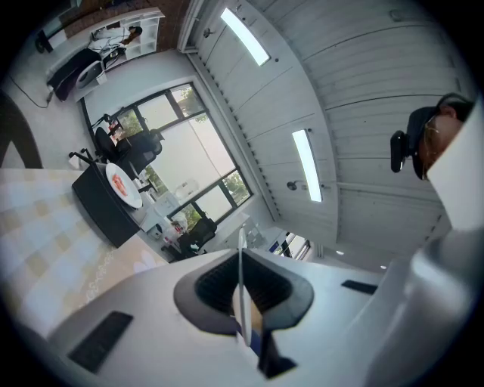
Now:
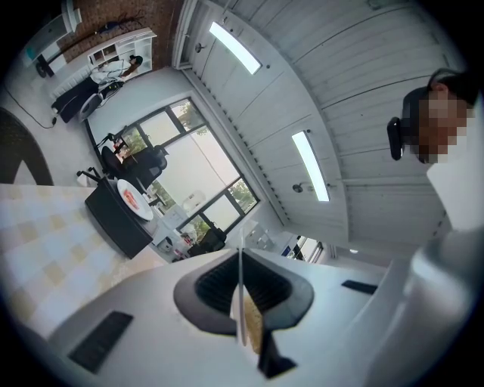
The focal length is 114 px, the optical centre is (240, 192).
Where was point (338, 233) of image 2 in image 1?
[326, 233]
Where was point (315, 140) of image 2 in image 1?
[315, 140]
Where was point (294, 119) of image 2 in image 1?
[296, 116]
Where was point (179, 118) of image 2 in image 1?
[179, 103]
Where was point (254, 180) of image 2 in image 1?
[249, 173]
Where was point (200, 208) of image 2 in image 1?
[193, 197]
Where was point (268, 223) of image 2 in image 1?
[259, 217]
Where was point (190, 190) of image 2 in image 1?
[183, 178]
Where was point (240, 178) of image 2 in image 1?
[236, 169]
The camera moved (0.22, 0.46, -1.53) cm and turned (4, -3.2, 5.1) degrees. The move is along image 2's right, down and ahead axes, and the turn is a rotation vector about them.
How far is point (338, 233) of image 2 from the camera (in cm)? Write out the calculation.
In image 1: (326, 233)
Lens distortion: too large to triangulate
Estimated depth ≈ 220.5 cm
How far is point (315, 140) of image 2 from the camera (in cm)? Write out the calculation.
In image 1: (315, 140)
Lens distortion: too large to triangulate
Estimated depth ≈ 150.3 cm
